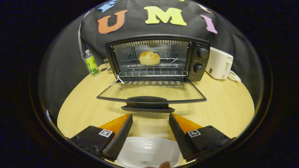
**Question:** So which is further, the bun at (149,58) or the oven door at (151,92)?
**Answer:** The oven door.

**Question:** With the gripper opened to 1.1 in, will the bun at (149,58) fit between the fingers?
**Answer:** Nope.

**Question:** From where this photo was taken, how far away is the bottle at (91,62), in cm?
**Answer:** 33.1 cm.

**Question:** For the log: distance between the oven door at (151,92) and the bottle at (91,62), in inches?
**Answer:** 16.3 in.

